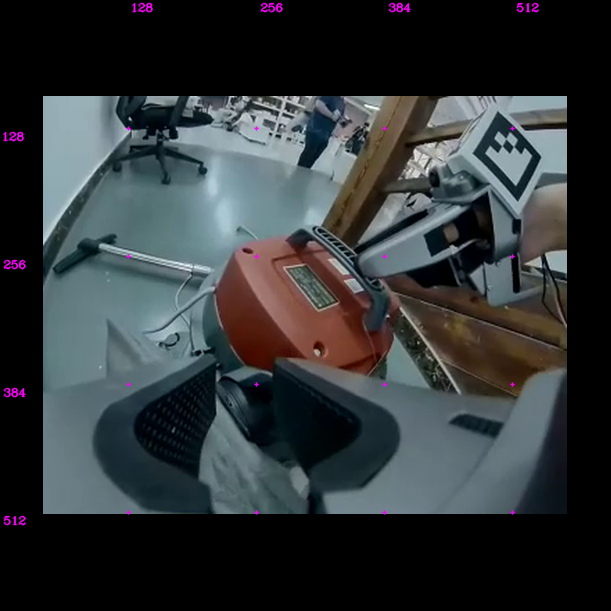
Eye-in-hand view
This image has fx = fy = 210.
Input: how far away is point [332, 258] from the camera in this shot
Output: 29.2 cm
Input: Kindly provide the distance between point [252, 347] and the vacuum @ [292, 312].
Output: 4.8 cm
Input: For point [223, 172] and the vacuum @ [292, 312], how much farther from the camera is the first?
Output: 121.2 cm
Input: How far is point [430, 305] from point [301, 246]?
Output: 80.5 cm
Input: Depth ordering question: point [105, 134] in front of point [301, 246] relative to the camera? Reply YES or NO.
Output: NO
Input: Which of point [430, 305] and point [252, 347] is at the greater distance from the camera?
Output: Point [430, 305]
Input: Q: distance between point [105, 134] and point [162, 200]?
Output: 64.1 cm
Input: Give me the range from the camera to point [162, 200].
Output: 84.8 cm
